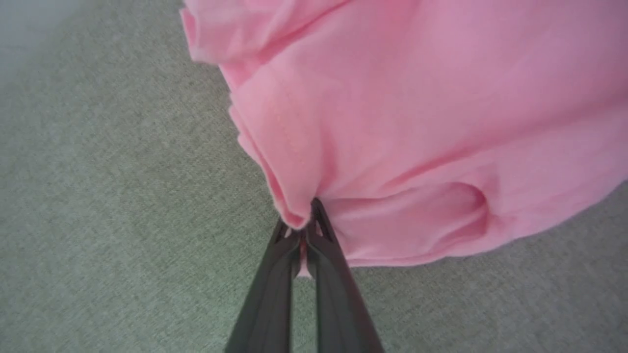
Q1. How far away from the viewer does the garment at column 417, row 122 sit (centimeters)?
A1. Close to 10.0 centimeters.

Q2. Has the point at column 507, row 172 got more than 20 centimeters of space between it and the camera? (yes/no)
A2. no

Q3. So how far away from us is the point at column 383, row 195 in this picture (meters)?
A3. Roughly 0.100 meters.

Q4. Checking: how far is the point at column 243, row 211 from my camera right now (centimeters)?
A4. Its depth is about 11.2 centimeters.

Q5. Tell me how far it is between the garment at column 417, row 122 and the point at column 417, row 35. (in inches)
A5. Roughly 1.5 inches.

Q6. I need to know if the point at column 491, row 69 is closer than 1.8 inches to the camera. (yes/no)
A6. no

